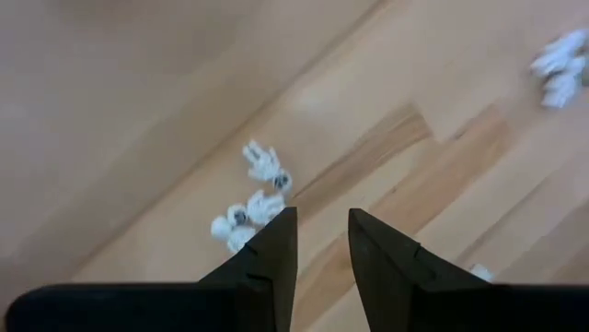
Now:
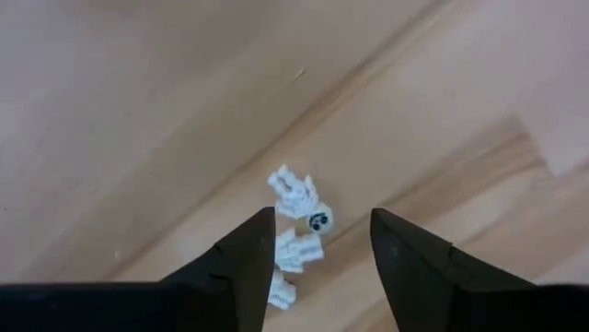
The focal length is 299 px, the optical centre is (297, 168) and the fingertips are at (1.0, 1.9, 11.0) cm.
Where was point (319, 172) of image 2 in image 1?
[280, 144]
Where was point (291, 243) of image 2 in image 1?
[260, 200]
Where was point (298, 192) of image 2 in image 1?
[265, 160]
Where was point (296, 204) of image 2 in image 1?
[264, 169]
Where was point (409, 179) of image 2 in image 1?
[343, 150]
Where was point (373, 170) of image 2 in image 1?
[318, 142]
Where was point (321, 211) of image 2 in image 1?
[283, 174]
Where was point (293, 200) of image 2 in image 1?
[261, 166]
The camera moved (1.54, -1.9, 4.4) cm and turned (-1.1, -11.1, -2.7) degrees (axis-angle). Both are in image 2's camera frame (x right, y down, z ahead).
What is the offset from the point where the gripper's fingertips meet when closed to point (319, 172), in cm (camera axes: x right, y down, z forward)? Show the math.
Same point in image 1: (280, 144)
Lens distortion: small
Corrected for the turn = (280, 144) rotated by (1.1, 11.1, 2.7) degrees = (340, 139)
Disparity in y = 139 - 172 = -33 px
Pixels from centre = 139 - 168 = -29 px
Depth = (focal length × move down - pixels from centre × move ahead) / disparity = (299 × (-1.9) - (-29) × 4.4) / (-33) = (-568.1 - (-127.6)) / (-33) = -440.5 / (-33) = 13.3 cm
Right of the camera = (x - centre x) × depth / focal length = (319 - 297) × 13.3 / 299 = 1.0 cm
Down from the camera = (y - centre y) × depth / focal length = (172 - 168) × 13.3 / 299 = 0.2 cm
Offset = (right, down, depth) - fingertips = (1.0, 0.2, 13.3) - (1.0, 1.9, 11.0) = (0.0, -1.7, 2.3) cm
Is that point where the fingertips would close? no
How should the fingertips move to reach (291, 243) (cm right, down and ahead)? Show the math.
Same point in image 1: (260, 200)
Lens distortion: small
Corrected for the turn = (260, 200) rotated by (1.1, 11.1, 2.7) degrees = (317, 194)
Disparity in y = 194 - 243 = -49 px
Pixels from centre = 194 - 168 = 26 px
Depth = (focal length × move down - pixels from centre × move ahead) / disparity = (299 × (-1.9) - 26 × 4.4) / (-49) = (-568.1 - 114.4) / (-49) = -682.5 / (-49) = 13.9 cm
Right of the camera = (x - centre x) × depth / focal length = (291 - 297) × 13.9 / 299 = -0.3 cm
Down from the camera = (y - centre y) × depth / focal length = (243 - 168) × 13.9 / 299 = 3.5 cm
Offset = (right, down, depth) - fingertips = (-0.3, 3.5, 13.9) - (1.0, 1.9, 11.0) = (-1.3, 1.6, 2.9) cm
Is that point where the fingertips would close? no
